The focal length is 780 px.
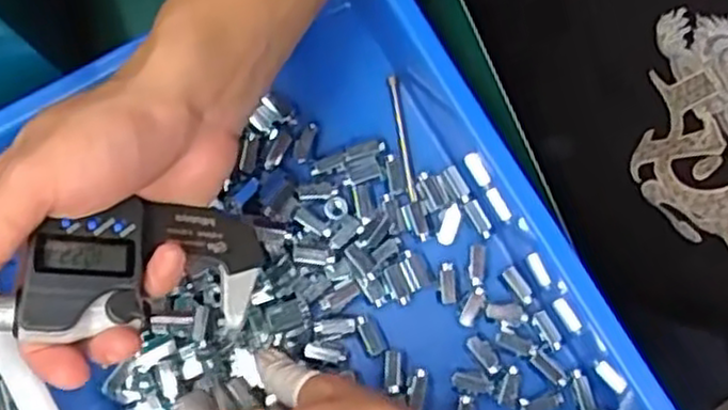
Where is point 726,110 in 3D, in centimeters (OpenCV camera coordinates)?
(16.6, -4.3, 35.7)

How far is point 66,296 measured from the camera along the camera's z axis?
0.284m

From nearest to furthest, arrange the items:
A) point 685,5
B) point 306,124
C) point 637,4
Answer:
point 685,5 < point 637,4 < point 306,124

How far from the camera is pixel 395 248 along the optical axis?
1.351 ft

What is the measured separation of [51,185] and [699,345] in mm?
477

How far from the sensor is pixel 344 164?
418 mm

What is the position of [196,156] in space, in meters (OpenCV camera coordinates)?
(-0.065, -0.019, 0.305)

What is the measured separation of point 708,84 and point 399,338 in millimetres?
193

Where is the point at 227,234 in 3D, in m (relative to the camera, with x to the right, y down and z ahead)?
(-0.057, 0.012, 0.329)

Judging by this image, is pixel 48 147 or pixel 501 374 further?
pixel 501 374

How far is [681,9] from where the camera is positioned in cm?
33.8

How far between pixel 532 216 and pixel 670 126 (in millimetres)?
84

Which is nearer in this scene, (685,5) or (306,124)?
(685,5)

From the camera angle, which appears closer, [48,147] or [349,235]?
[48,147]

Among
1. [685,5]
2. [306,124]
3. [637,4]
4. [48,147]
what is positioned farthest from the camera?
[306,124]

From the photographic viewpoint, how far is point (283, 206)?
41.0 cm

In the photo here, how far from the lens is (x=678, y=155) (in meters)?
0.386

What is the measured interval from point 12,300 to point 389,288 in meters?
0.187

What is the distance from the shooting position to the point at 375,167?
418mm

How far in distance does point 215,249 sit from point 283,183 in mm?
98

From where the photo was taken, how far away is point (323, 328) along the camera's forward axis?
1.321 ft

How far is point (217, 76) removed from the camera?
0.984 feet

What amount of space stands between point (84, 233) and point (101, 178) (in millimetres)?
32
